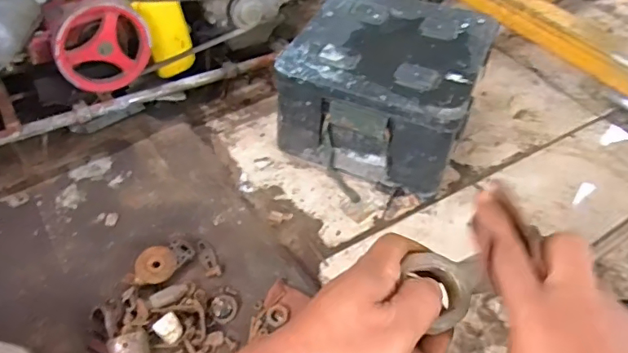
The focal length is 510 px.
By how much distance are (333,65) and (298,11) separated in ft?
1.811

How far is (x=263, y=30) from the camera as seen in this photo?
45.08 inches

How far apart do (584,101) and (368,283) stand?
3.704ft

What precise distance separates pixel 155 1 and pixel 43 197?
442 millimetres

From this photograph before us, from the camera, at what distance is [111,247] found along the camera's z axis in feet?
2.989

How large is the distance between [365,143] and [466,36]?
0.291 metres

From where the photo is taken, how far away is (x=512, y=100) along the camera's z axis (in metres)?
1.218

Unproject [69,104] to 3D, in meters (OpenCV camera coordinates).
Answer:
(-0.488, -0.143, 0.977)

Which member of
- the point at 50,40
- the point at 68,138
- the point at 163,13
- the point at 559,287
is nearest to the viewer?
the point at 559,287

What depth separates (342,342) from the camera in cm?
26.9

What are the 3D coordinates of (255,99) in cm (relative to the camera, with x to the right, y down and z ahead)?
(-14.3, -18.5, 121.5)

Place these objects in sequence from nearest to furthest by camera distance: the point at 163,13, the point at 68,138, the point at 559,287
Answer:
1. the point at 559,287
2. the point at 163,13
3. the point at 68,138

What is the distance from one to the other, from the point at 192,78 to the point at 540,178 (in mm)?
748

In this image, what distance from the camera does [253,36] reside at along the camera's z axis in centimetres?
114.4

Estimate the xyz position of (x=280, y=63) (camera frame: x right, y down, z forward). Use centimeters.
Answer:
(-6.6, -21.2, 95.1)

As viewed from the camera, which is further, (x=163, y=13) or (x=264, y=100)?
(x=264, y=100)

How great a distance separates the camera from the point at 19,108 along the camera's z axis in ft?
3.253

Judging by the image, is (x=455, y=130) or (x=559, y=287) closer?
(x=559, y=287)

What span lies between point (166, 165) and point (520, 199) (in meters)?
0.702

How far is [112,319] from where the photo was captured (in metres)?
0.804

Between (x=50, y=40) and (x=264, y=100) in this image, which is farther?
(x=264, y=100)

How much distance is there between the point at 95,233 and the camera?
928 millimetres

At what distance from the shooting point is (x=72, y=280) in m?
0.862
